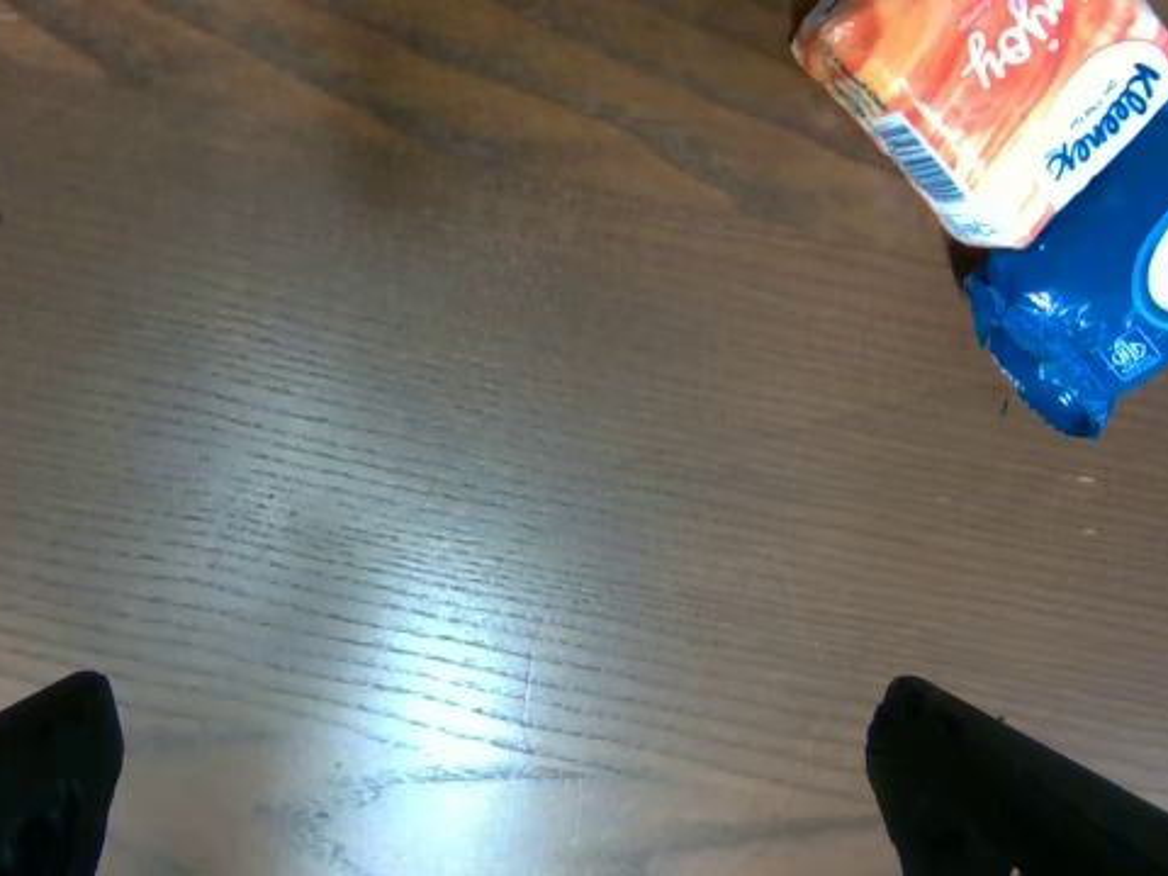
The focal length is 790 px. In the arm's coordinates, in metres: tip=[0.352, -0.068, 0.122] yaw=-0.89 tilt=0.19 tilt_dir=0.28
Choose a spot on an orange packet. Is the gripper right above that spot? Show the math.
Orange packet: pixel (1001, 88)
Where the gripper would land: (450, 425)
Error right in the picture ≈ 0.122 m
Error up in the picture ≈ 0.086 m
Picture right, in the arm's axes = (cos(yaw), sin(yaw)) = (cos(-0.89), sin(-0.89)) = (0.629, -0.777)
Picture up, in the arm's axes = (-sin(yaw), cos(yaw)) = (0.777, 0.629)
Move = error right × picture right + error up × picture up = 0.122 × (0.629, -0.777) + 0.086 × (0.777, 0.629) = (0.144, -0.041) m
New position = tip + move = (0.352, -0.068) + (0.144, -0.041) = (0.496, -0.109) m
Distance to move = √(0.144² + (-0.041)²) = 0.150 m
Lined up (within 0.02 m)? 0.150 ≥ 0.02, so no
